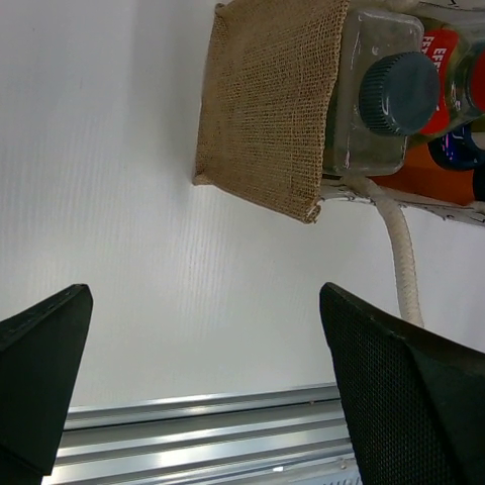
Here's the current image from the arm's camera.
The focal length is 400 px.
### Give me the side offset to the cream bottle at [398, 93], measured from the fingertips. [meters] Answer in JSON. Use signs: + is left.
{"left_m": -0.084}

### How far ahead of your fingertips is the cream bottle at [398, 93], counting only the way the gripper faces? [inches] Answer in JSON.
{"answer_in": 3.0}

